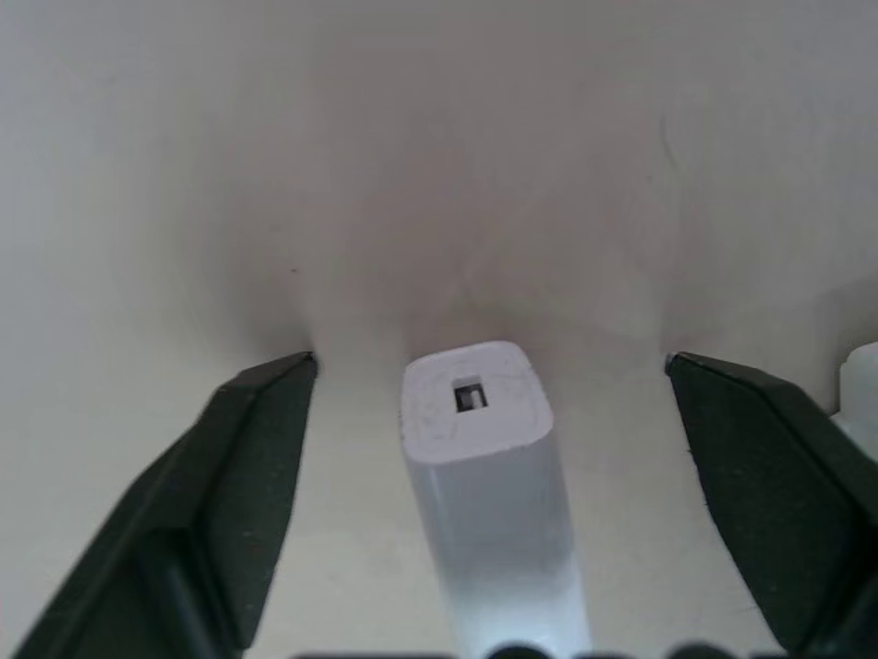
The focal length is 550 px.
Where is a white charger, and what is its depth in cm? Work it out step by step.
Pixel: (479, 448)
Edges: (421, 518), (566, 493)
Span in pixels = sqrt((566 - 421)**2 + (518 - 493)**2) = 147 px
Actual span ~ 2.3 cm
Distance from the camera = focal length * actual span / span in pixels = 550 * 2.3 / 147 = 8.6 cm
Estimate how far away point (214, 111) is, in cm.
8.7
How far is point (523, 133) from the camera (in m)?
0.091
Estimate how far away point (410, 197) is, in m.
0.093
